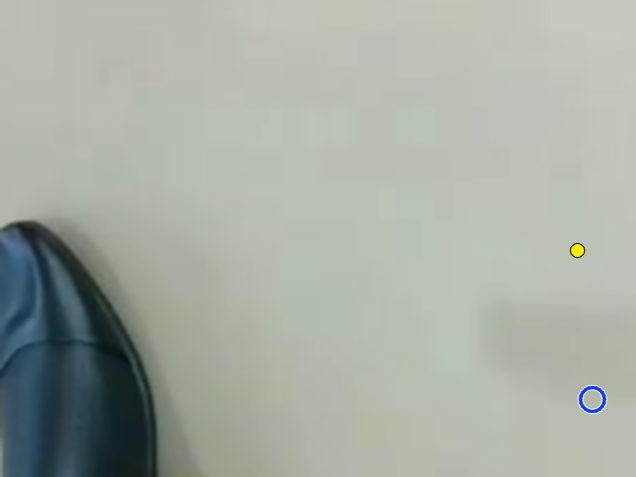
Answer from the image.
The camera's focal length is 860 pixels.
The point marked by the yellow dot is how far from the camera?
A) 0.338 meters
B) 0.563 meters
A
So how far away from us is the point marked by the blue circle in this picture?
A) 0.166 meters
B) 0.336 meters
B
